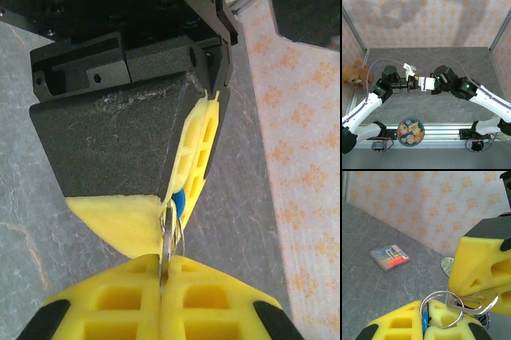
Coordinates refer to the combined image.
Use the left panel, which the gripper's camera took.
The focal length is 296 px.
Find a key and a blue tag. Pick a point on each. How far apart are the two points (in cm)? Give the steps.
Key: at (169, 237), depth ≈ 8.7 cm
Blue tag: at (178, 202), depth ≈ 10.5 cm
Difference in the image plane ≈ 0.9 cm
Depth difference = 10.5 - 8.7 = 1.8 cm
Total distance = √(difference in the image plane² + depth difference²) = √(0.9² + 1.8²) = 2.0 cm
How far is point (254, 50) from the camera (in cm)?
76.7
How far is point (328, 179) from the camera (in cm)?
60.1
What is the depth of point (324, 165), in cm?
61.0
